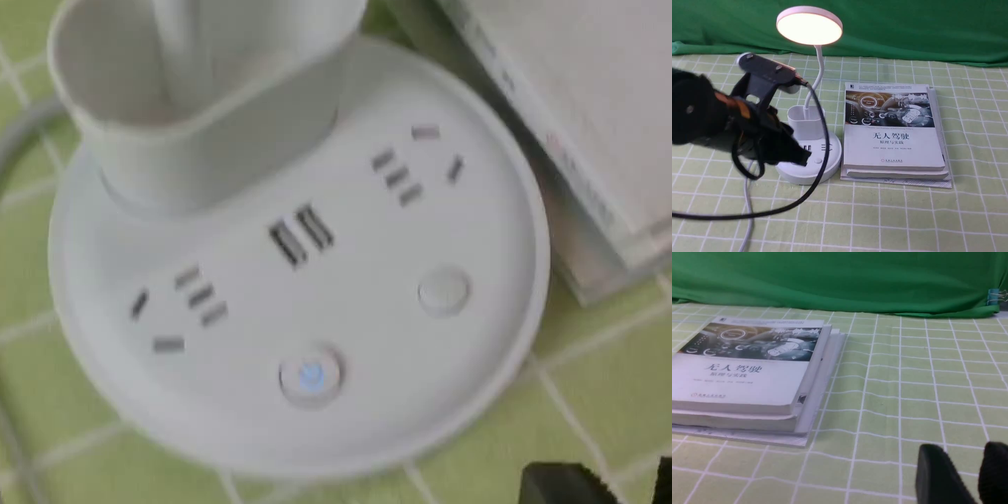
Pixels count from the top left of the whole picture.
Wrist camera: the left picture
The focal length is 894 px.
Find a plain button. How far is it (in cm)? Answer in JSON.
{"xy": [442, 289], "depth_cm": 23.3}
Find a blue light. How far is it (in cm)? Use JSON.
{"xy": [313, 376], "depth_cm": 22.6}
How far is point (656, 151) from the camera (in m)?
0.241
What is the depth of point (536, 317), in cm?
23.8
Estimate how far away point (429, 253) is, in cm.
23.8
